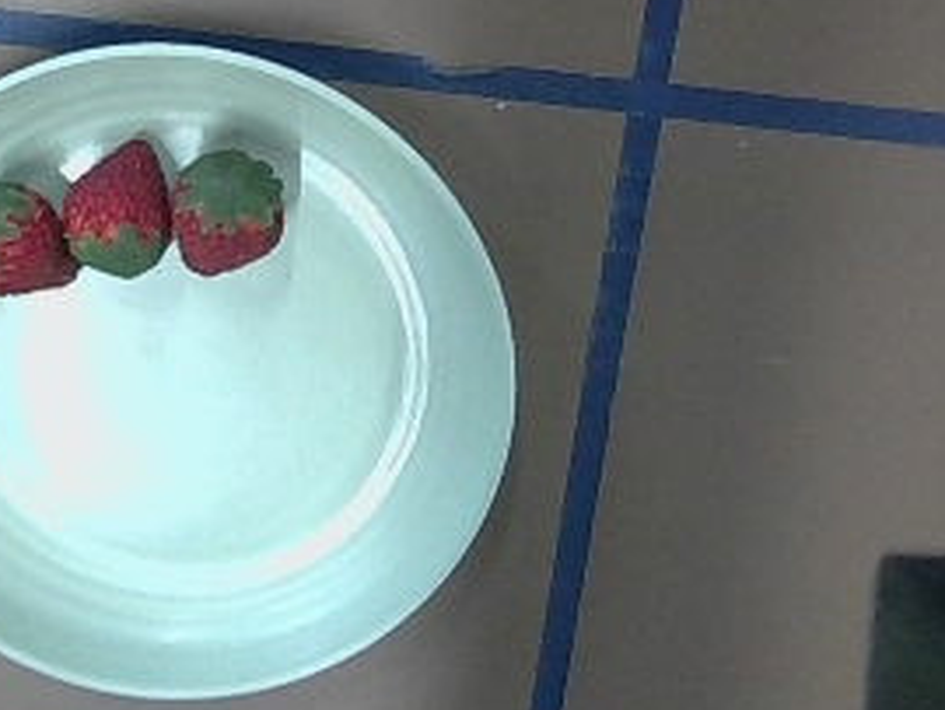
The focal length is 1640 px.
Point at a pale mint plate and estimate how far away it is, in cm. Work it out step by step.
Pixel: (173, 484)
Edge pixels: (168, 47), (168, 697)
Size in the image = 697 - 47 = 650 px
Real size ≈ 19.5 cm
Distance = focal length * real size / size in the image = 1640 * 19.5 / 650 = 49.2 cm
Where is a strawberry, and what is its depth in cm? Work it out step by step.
Pixel: (117, 204)
Edge pixels: (117, 148), (117, 274)
Size in the image = 274 - 148 = 126 px
Real size ≈ 3.5 cm
Distance = focal length * real size / size in the image = 1640 * 3.5 / 126 = 45.6 cm
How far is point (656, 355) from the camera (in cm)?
47.8
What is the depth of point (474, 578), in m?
0.500
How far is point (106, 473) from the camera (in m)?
0.489
